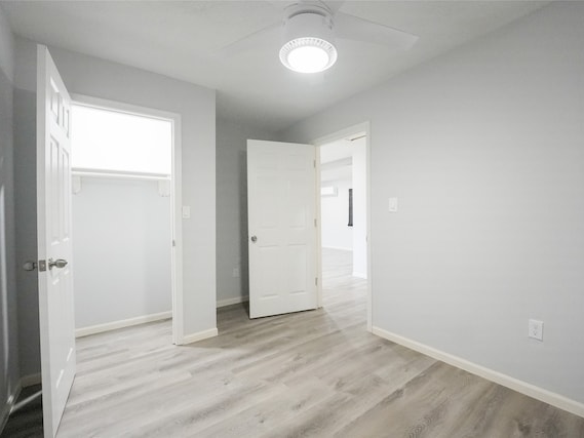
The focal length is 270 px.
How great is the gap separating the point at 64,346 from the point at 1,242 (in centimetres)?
71

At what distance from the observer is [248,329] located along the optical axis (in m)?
2.85

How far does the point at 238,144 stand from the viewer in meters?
3.85

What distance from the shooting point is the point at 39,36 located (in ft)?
6.42

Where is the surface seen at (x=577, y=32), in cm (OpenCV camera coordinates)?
(162, -106, 145)

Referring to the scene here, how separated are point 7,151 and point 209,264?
1.59m

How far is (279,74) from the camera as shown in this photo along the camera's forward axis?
245 centimetres

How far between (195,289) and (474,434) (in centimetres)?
229

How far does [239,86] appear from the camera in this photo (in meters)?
2.70

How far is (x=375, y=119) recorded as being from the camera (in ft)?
8.66

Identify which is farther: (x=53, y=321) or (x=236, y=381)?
(x=236, y=381)

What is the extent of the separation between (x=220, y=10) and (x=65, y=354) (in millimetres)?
2312

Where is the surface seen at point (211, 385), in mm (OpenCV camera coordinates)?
(-544, 1144, 1910)

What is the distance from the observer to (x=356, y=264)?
5.15 m

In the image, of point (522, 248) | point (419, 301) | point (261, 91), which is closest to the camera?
point (522, 248)

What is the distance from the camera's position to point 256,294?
318 cm

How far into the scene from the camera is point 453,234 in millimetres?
2060

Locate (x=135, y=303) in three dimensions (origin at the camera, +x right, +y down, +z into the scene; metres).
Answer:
(-1.67, 0.90, 3.03)

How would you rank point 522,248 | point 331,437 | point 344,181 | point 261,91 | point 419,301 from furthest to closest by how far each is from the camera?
1. point 344,181
2. point 261,91
3. point 419,301
4. point 522,248
5. point 331,437

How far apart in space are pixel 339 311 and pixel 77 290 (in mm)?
2749

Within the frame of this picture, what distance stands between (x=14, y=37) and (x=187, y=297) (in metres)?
2.25

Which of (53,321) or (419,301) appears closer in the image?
(53,321)

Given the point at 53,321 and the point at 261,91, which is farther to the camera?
the point at 261,91
